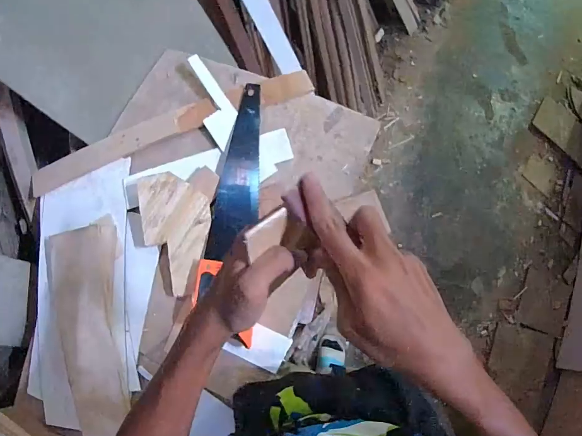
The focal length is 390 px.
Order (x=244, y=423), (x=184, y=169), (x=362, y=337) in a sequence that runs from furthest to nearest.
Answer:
(x=184, y=169)
(x=244, y=423)
(x=362, y=337)

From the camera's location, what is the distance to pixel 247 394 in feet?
1.932

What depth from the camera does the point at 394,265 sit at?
0.268 meters

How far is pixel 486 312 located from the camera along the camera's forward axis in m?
1.355

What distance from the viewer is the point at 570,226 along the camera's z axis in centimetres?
134.6

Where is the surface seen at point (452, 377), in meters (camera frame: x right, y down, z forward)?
(0.123, 0.120, 0.257)

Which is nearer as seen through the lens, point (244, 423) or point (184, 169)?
point (244, 423)

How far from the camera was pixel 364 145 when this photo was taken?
2.501ft

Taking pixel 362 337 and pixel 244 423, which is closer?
pixel 362 337

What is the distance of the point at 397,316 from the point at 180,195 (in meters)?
0.541

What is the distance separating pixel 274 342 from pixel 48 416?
50.0cm

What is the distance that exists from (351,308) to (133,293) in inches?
21.80

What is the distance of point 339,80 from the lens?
1.365m

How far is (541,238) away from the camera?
4.462 feet

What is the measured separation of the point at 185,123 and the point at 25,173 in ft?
1.307

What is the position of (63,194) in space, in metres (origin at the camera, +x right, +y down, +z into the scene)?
(-0.489, -0.058, 0.732)

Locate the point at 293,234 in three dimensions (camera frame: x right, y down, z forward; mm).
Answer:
(2, 13, 322)

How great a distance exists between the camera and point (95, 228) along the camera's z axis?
67.6 cm

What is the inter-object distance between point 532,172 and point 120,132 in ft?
5.119

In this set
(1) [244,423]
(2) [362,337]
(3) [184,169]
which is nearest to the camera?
(2) [362,337]

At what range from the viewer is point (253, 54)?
4.001ft

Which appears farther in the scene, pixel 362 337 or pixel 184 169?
pixel 184 169

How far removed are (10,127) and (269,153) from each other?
23.21 inches
